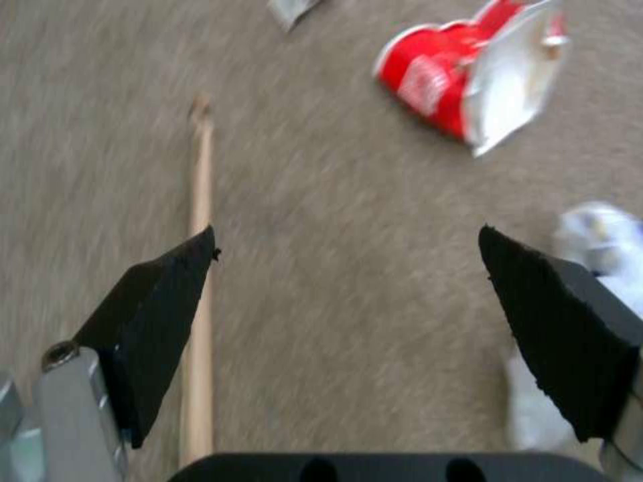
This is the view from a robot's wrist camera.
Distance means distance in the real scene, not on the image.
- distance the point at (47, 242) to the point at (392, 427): 246 mm
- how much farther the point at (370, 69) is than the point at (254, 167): 40 mm
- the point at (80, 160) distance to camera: 246 mm
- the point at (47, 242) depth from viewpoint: 221 mm
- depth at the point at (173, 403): 190 mm
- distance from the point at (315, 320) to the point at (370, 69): 178 mm
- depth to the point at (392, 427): 184 mm
